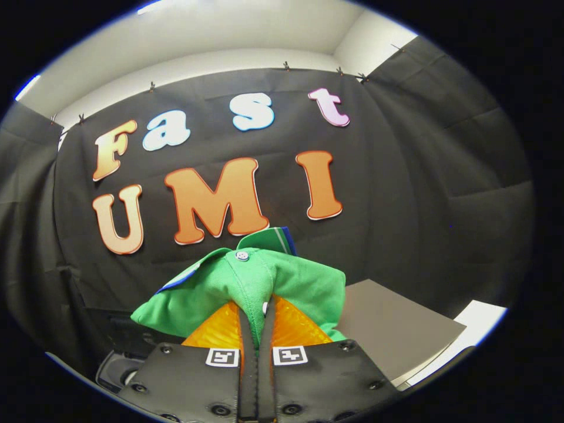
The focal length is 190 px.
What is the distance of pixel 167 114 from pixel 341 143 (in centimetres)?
80.6

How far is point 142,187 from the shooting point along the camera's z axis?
0.60 metres

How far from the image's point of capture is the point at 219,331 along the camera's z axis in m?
0.08

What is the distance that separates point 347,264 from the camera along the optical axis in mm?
701

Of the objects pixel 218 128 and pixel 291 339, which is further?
pixel 218 128

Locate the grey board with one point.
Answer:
[392, 329]

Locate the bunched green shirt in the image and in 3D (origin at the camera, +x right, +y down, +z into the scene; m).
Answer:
(251,288), at (-0.020, 0.060, 0.121)

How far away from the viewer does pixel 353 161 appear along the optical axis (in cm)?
75.0

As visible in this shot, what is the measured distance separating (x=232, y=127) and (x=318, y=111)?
0.40 metres

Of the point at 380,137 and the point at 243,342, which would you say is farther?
the point at 380,137

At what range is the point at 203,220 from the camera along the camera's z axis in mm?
619

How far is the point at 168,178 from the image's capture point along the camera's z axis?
61.6 cm

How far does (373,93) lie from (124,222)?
5.091 feet

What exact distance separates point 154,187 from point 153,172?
0.08 meters

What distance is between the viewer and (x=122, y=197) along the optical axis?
1.915 feet

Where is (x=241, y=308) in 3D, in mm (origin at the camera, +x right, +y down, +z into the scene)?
(-25, 73, 110)

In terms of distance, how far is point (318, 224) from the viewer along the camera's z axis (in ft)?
2.26

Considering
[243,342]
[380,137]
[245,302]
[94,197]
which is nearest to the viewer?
[243,342]

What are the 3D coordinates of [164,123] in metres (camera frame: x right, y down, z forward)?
(-0.510, -0.468, 0.663)
